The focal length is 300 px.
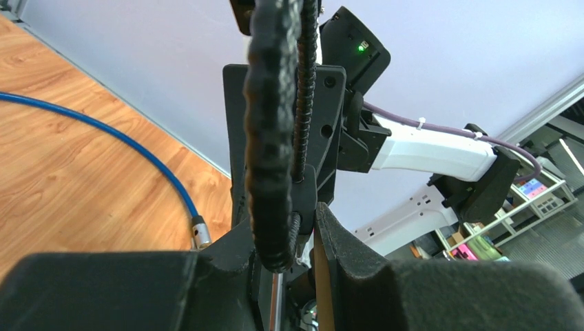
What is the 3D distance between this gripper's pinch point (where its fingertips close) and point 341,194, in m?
0.727

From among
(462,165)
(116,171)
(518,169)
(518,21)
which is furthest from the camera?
(518,21)

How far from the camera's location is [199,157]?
0.684m

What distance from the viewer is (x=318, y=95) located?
0.198 m

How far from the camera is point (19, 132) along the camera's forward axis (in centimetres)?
41.4

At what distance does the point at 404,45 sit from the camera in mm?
642

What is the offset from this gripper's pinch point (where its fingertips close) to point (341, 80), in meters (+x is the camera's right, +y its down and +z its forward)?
(0.030, -0.077, 0.047)

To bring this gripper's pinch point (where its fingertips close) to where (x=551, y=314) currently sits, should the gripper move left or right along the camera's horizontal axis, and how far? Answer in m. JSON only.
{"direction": "right", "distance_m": 0.027}

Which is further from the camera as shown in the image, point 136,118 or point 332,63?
point 136,118

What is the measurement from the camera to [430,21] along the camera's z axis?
24.40 inches

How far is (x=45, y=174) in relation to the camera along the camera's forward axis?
0.399 meters

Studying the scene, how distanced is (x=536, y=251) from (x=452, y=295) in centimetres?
491.4

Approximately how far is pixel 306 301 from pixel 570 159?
5.209m

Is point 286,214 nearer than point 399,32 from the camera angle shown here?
Yes

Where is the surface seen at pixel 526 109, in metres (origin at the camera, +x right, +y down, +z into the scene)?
(0.560, -0.144, 0.718)

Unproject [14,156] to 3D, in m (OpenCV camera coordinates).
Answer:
(-0.372, -0.016, 0.386)

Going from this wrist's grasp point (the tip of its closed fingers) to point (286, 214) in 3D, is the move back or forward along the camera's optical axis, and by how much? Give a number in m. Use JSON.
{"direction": "back", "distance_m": 0.082}

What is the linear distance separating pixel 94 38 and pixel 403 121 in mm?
674

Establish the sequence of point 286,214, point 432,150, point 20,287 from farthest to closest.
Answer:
point 432,150, point 286,214, point 20,287

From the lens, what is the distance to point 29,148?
0.408 meters

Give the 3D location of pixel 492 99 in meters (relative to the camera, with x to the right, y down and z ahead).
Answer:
(0.468, -0.165, 0.704)

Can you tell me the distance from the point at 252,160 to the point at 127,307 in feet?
0.112

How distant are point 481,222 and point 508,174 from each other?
0.097 meters

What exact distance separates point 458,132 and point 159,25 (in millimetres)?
620

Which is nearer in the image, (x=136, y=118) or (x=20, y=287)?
(x=20, y=287)

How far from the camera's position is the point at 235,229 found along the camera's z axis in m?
0.100

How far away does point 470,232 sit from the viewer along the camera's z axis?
4320 mm
